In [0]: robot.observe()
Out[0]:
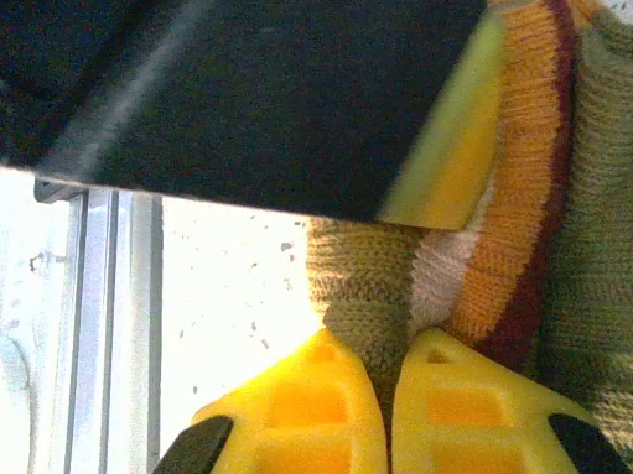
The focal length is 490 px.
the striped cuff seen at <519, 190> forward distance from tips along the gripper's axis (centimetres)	1
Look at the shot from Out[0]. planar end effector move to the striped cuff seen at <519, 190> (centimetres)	2 to the right, 3 up
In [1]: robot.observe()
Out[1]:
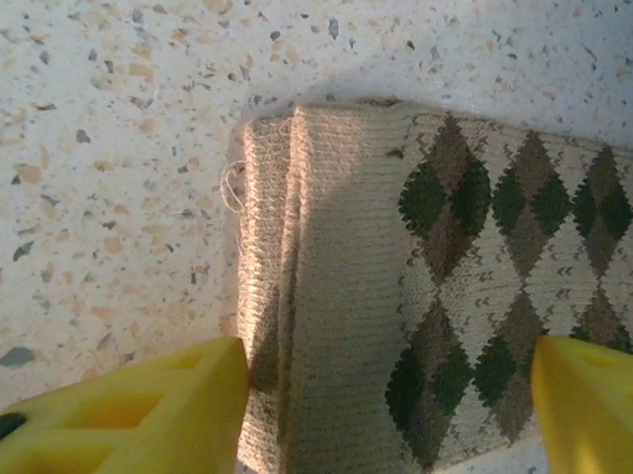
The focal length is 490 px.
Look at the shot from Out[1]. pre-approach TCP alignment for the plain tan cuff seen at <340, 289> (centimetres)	1 to the left, 1 up
